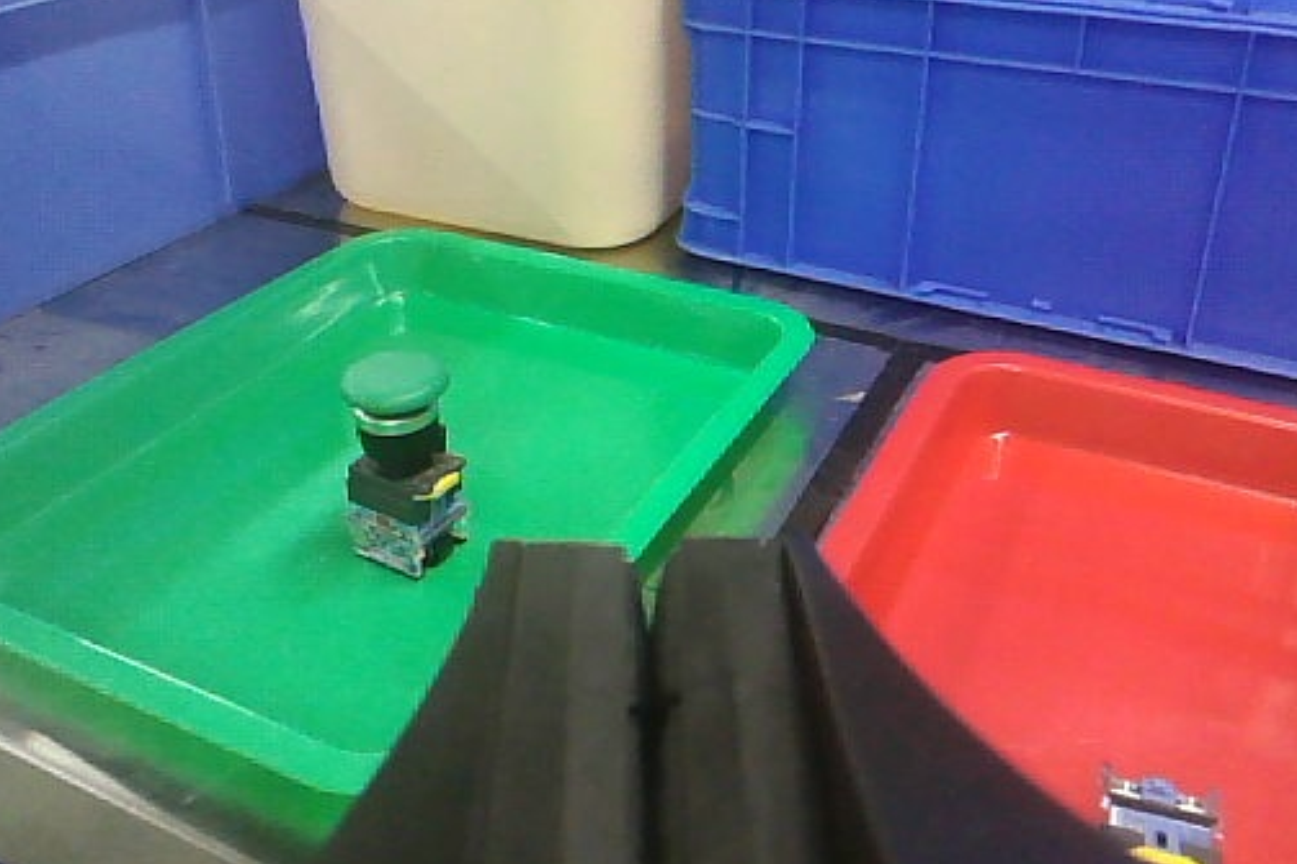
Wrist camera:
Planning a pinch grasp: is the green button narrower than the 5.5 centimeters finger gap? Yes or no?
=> yes
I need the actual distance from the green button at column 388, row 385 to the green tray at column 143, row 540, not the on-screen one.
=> approx 12.8 centimeters
